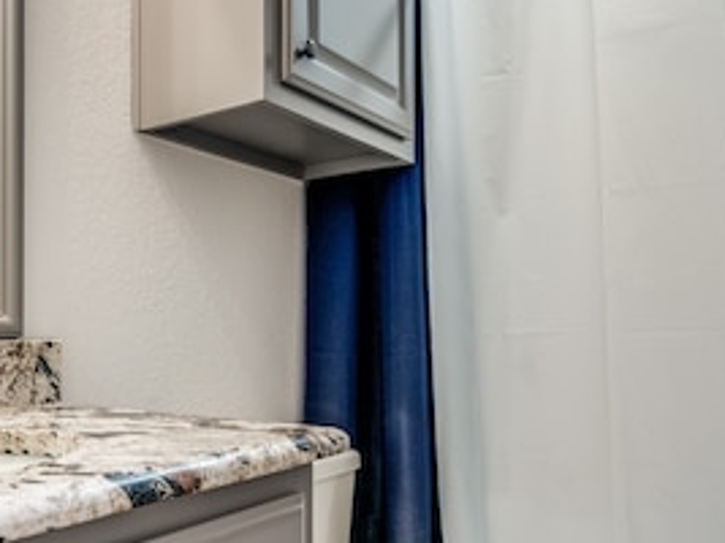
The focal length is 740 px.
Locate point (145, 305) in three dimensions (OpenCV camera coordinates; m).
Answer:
(-0.37, 0.06, 1.21)

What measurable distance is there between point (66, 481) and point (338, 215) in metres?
1.17

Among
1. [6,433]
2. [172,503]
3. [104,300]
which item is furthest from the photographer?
[104,300]

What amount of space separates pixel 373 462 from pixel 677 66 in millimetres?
932

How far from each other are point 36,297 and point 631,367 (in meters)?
1.07

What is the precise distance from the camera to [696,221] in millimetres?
1428

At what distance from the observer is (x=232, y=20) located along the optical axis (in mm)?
1111

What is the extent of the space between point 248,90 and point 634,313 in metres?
0.83

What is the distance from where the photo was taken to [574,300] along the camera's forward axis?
1.51m

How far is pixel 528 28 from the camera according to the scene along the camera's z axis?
1589 millimetres

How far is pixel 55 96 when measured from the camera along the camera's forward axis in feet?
3.58

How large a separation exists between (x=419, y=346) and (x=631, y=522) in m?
0.52

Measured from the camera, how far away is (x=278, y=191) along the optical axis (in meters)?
1.57

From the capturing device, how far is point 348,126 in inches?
51.1

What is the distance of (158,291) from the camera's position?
1241 mm

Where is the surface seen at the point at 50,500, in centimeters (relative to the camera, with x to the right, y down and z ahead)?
(-20, 15, 44)

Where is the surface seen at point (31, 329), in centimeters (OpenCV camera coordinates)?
(-49, 9, 103)

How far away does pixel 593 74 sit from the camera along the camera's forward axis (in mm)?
1522

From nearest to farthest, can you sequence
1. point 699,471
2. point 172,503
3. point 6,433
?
point 172,503 < point 6,433 < point 699,471

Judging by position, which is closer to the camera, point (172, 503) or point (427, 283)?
point (172, 503)

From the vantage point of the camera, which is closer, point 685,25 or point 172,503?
point 172,503

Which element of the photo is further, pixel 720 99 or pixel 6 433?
pixel 720 99

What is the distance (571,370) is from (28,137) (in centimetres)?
107
